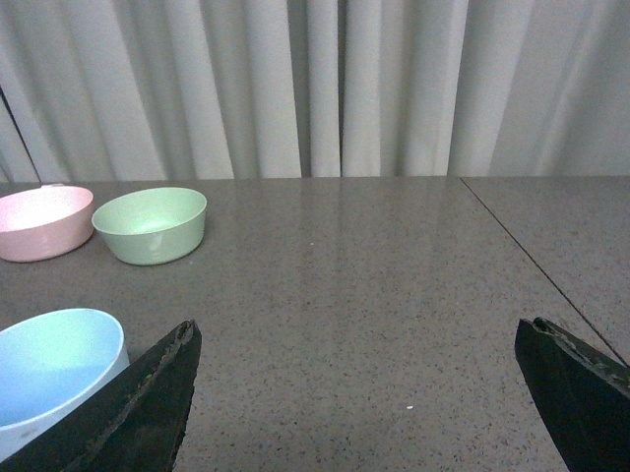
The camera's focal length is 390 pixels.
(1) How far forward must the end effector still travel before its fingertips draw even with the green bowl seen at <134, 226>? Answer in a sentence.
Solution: Measured along the approach axis, the fingertips are short of the green bowl seen at <134, 226> by 33.2cm.
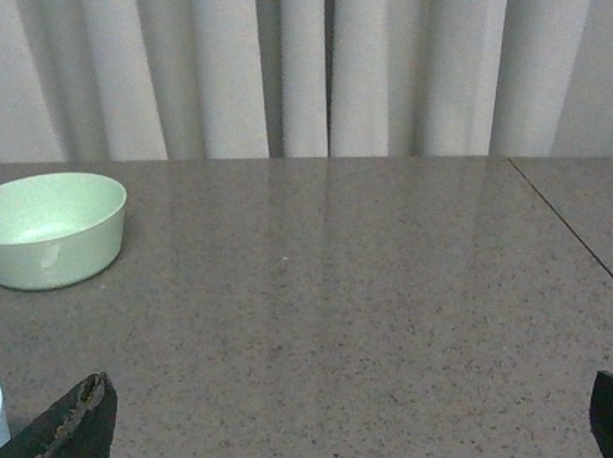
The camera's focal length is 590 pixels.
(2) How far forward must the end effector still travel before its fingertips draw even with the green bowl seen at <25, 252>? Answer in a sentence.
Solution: Measured along the approach axis, the fingertips are short of the green bowl by 25.1cm.
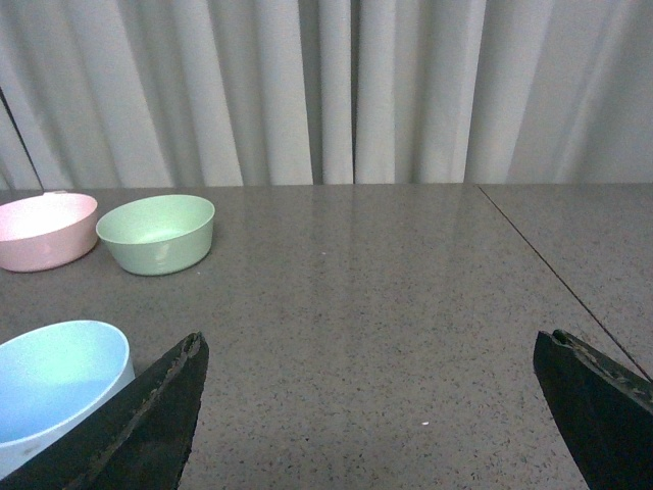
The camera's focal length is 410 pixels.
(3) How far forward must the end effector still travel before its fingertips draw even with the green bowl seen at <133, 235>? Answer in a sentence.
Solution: Measured along the approach axis, the fingertips are short of the green bowl seen at <133, 235> by 32.6cm.
